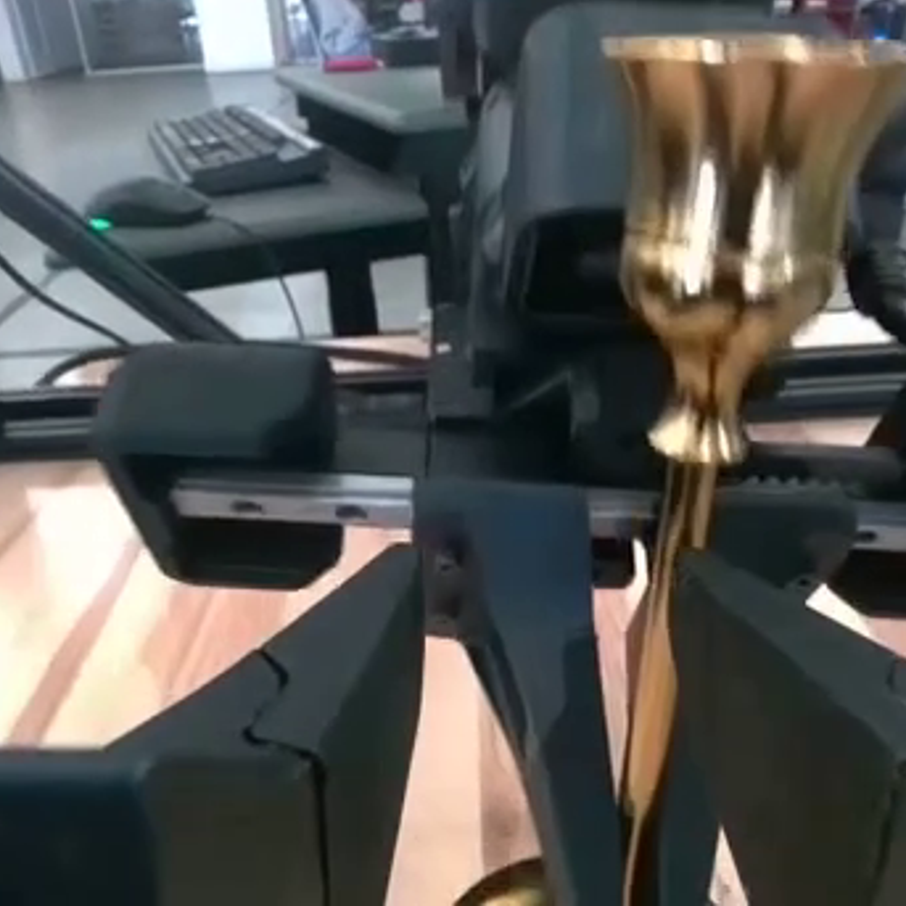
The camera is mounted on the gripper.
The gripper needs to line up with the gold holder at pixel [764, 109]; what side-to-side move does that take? Right by 1.8 centimeters.
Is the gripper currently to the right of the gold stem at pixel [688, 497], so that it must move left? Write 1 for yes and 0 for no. 0
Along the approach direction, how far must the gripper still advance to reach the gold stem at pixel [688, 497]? 0.6 centimeters.
